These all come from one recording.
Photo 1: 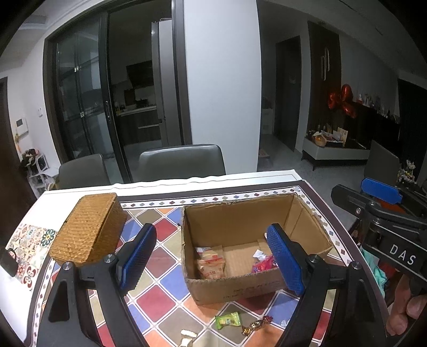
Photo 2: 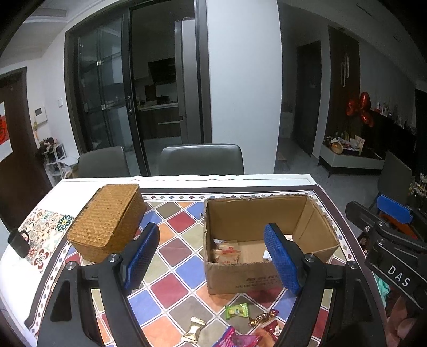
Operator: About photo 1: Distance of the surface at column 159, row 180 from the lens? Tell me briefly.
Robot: It's about 65.4 cm away.
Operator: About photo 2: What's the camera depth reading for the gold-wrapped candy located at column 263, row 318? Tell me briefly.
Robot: About 21.7 cm.
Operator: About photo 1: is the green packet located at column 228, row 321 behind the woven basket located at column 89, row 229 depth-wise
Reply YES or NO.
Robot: NO
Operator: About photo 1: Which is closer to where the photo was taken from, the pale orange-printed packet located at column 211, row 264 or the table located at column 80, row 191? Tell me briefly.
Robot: It looks like the pale orange-printed packet is nearer.
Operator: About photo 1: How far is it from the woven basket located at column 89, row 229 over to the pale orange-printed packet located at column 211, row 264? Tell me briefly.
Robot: Approximately 30.6 cm.
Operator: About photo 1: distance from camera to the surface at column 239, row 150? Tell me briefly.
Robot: It's about 142.9 cm away.
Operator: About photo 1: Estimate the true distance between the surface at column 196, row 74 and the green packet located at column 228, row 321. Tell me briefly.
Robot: Straight line: 135.1 cm.
